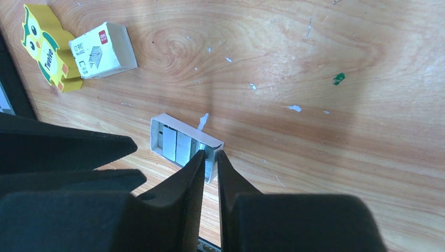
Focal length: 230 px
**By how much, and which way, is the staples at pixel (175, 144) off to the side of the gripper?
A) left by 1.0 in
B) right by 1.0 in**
A

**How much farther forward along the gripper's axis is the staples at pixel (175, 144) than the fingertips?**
0.5 in.

